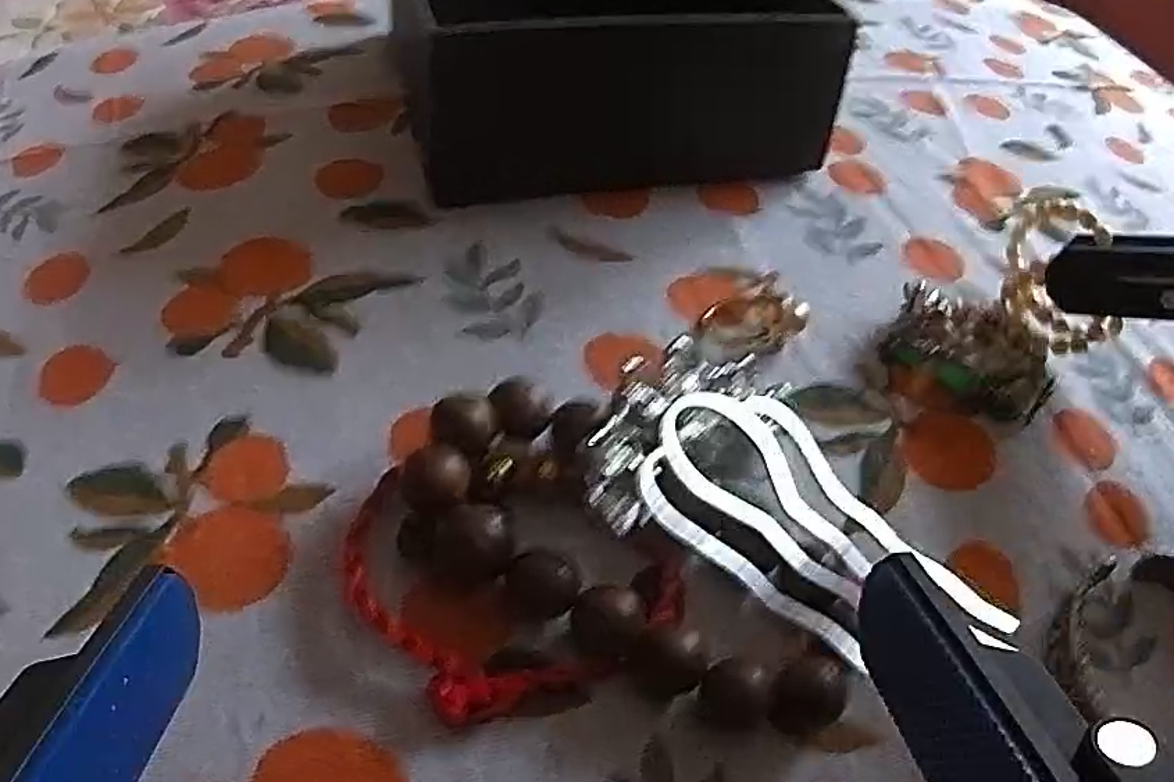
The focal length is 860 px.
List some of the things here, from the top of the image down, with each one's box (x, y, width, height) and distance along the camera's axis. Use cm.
brown wooden bead bracelet: [342, 378, 508, 361]; 17.2 cm
red braided cord bracelet: [340, 469, 344, 260]; 14.0 cm

